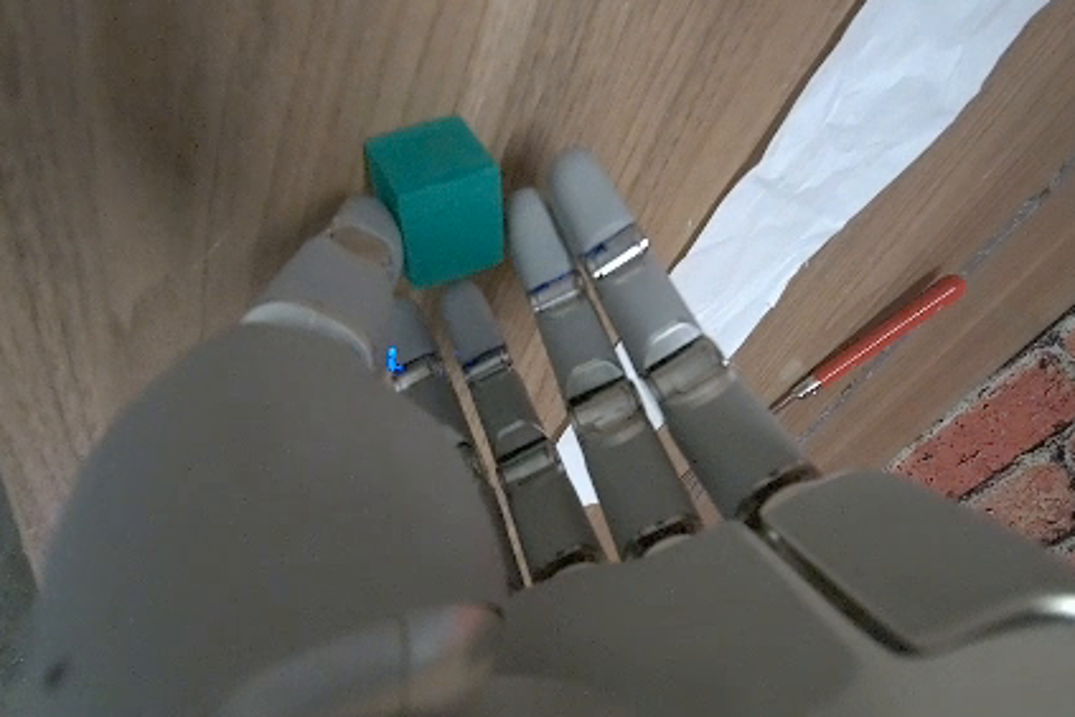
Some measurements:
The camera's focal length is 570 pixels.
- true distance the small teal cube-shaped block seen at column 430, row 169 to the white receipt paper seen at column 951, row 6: 0.19 meters.
